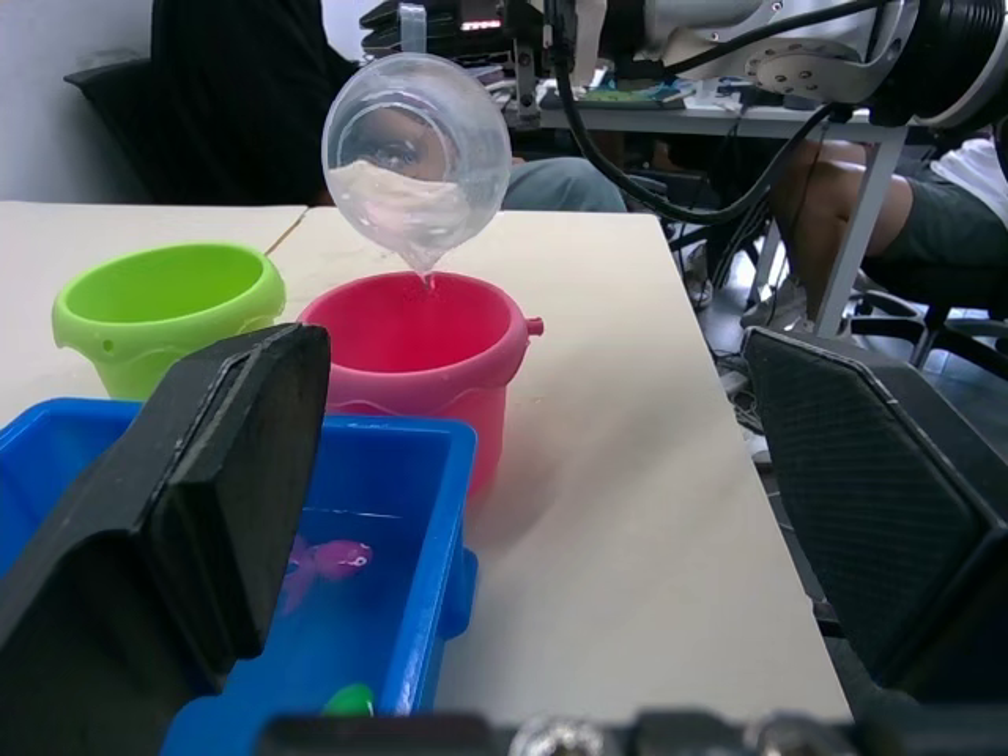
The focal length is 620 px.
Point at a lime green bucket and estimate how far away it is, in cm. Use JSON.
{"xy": [142, 311], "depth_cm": 36.9}
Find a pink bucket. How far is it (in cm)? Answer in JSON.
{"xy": [438, 350], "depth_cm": 34.7}
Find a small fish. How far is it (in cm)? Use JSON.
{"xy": [334, 559], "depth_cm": 27.3}
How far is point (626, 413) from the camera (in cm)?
38.1
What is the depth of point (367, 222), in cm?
31.3
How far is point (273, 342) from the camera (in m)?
0.08
